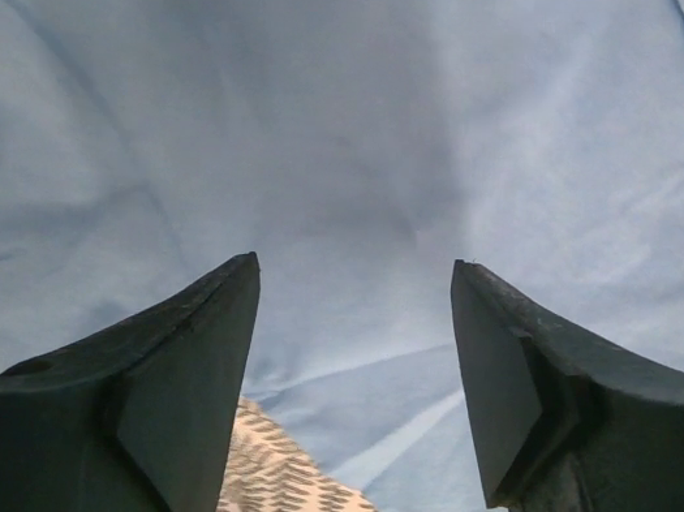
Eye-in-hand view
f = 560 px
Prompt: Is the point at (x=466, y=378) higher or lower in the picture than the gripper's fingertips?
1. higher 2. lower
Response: 2

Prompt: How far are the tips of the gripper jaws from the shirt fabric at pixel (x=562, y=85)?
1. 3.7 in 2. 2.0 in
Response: 1

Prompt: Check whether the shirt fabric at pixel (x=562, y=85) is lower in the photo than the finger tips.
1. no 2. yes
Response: 1

